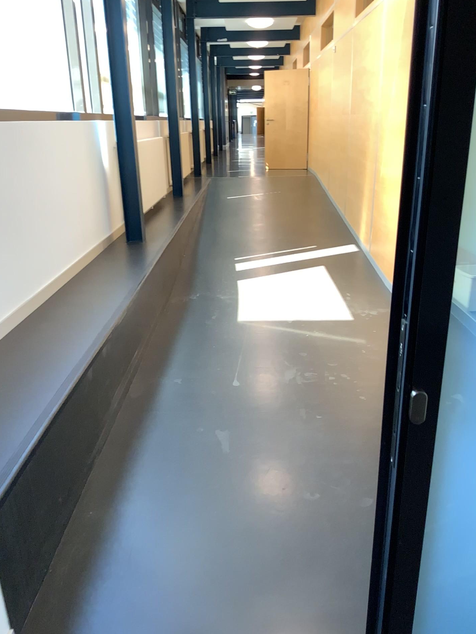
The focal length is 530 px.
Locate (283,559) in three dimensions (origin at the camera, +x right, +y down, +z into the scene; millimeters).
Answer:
(166, 883, 1959)

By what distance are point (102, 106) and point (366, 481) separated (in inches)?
145

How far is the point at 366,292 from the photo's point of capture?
15.7 ft

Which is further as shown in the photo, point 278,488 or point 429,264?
point 278,488

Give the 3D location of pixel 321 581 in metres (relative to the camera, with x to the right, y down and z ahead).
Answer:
(0.29, 0.92, 1.86)

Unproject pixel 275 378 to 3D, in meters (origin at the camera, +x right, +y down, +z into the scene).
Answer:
(0.24, 0.38, 3.33)

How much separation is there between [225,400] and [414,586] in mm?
1930

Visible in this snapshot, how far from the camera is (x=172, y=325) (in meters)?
4.18

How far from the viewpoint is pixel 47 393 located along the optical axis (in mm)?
2169

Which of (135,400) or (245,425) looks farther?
(135,400)

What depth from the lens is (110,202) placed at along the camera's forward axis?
4.72 metres

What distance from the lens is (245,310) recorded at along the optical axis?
14.6 feet

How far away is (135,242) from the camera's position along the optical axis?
4.84 metres

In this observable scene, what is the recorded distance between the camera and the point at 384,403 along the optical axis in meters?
1.12

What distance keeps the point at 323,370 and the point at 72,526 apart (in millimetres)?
1822

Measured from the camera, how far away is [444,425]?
108 cm

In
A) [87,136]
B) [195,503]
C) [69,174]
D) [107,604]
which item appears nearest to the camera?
[107,604]

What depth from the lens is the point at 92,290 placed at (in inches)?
139

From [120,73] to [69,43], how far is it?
54cm

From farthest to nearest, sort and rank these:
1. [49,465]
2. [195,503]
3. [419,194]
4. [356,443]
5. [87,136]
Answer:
[87,136], [356,443], [195,503], [49,465], [419,194]

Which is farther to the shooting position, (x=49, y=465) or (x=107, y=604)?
(x=49, y=465)

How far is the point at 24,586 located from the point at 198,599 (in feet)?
1.86

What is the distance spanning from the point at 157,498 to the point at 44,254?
174cm
